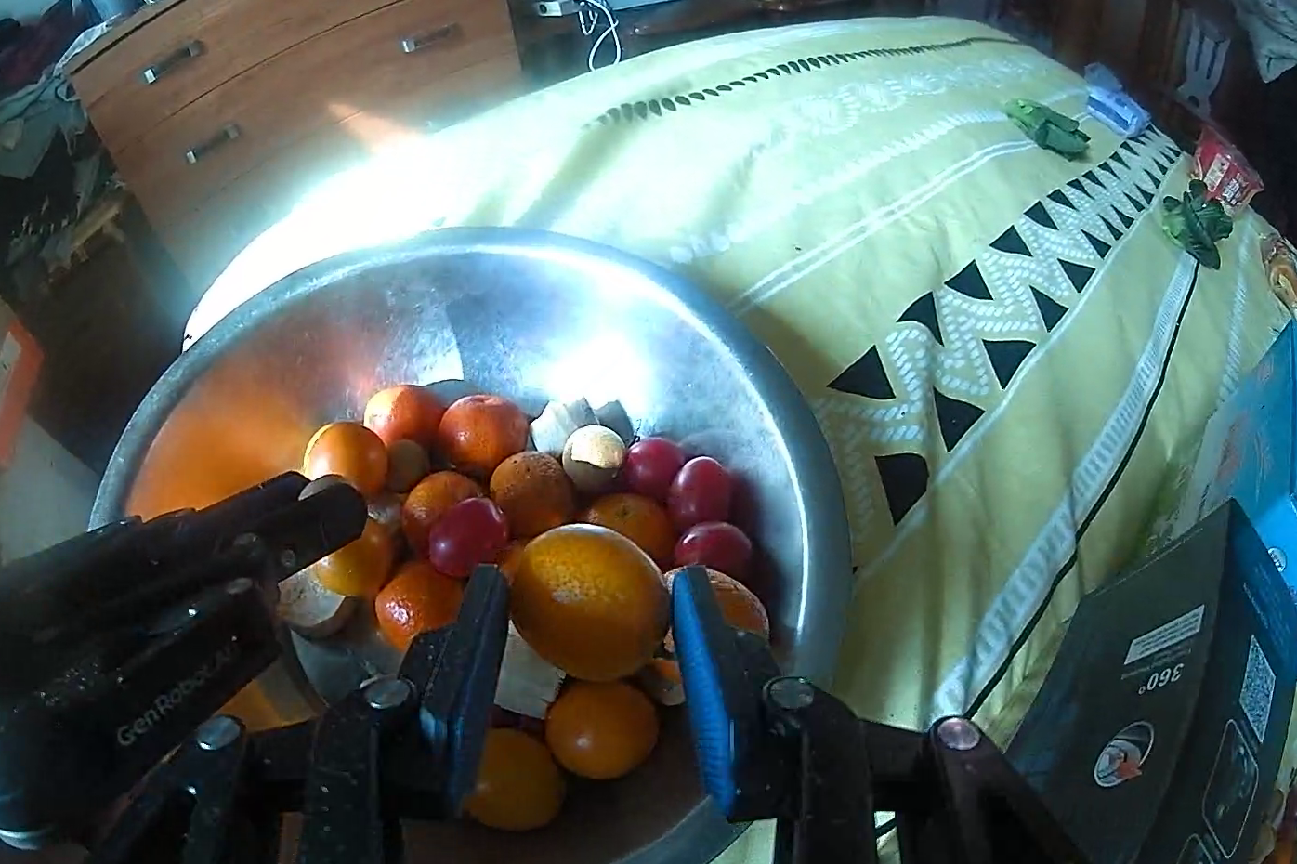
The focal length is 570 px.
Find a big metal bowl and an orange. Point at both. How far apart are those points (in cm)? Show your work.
Big metal bowl: pixel (535, 318), depth ≈ 25.9 cm
Orange: pixel (587, 590), depth ≈ 11.0 cm
Gap in the image plane ≈ 9.1 cm
Depth gap = 25.9 - 11.0 = 14.9 cm
Total distance = √(gap in the image plane² + depth gap²) = √(9.1² + 14.9²) = 17.5 cm
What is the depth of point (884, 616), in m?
0.195
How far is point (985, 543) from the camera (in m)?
0.213
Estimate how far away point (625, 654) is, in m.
0.110
